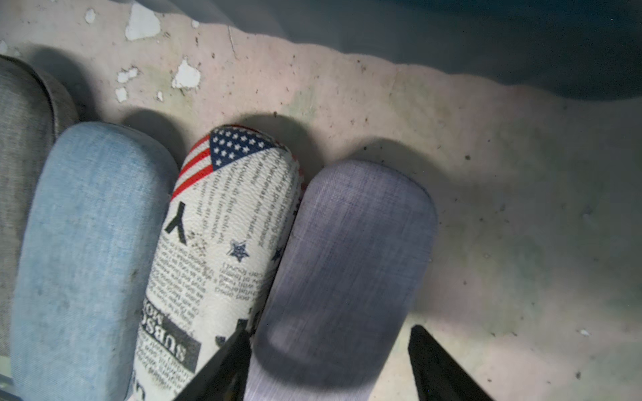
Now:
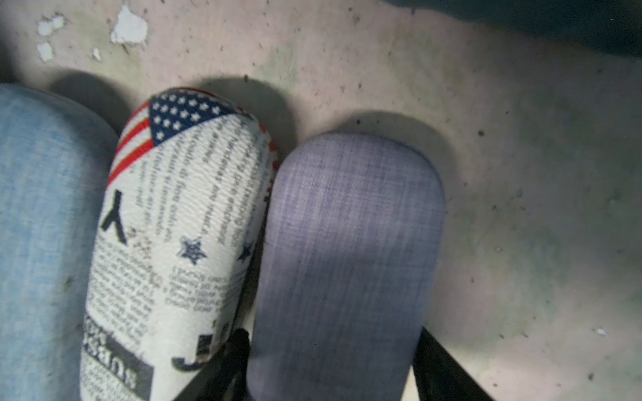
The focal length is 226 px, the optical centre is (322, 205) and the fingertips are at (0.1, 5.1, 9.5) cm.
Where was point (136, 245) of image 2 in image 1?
[194, 245]
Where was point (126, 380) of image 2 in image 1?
[177, 354]
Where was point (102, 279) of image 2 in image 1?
[163, 271]
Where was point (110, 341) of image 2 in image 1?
[166, 321]
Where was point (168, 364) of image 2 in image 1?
[213, 341]
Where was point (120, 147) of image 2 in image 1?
[185, 169]
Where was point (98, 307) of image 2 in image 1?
[158, 294]
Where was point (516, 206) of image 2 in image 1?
[501, 218]
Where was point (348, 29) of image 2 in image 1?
[357, 76]
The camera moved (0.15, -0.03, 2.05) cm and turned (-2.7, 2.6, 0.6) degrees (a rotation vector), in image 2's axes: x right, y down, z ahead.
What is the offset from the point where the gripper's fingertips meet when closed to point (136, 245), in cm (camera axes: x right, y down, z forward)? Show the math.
Match in image 1: (194, 245)
Lens distortion: small
Without the rotation = (194, 245) rotated by (2.7, -2.6, -0.6) degrees = (181, 236)
Disparity in x = 181 - 136 = 45 px
Pixels from centre = 181 - 322 = -141 px
Depth = (focal length × move right - pixels from centre × move ahead) / disparity = (226 × 0.15 - (-141) × 2.05) / 45 = (33.9 - (-289.05)) / 45 = 322.95 / 45 = 7.2 cm
Right of the camera = (x - centre x) × depth / focal length = (136 - 322) × 7.2 / 226 = -5.9 cm
Down from the camera = (y - centre y) × depth / focal length = (245 - 205) × 7.2 / 226 = 1.3 cm
Offset = (right, down, depth) - fingertips = (-5.9, 1.3, 7.2) - (0.1, 5.1, 9.5) = (-6.0, -3.8, -2.3) cm
Between the fingers? no
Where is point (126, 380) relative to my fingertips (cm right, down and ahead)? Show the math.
Match in image 1: (177, 354)
Lens distortion: small
Without the rotation = (177, 354) rotated by (2.7, -2.6, -0.6) degrees = (168, 345)
Disparity in x = 168 - 126 = 42 px
Pixels from centre = 168 - 322 = -154 px
Depth = (focal length × move right - pixels from centre × move ahead) / disparity = (226 × 0.15 - (-154) × 2.05) / 42 = (33.9 - (-315.7)) / 42 = 349.6 / 42 = 8.3 cm
Right of the camera ≈ -7.3 cm
Down from the camera ≈ 6.0 cm
Offset = (right, down, depth) - fingertips = (-7.3, 6.0, 8.3) - (0.1, 5.1, 9.5) = (-7.4, 0.9, -1.2) cm
Between the fingers? no
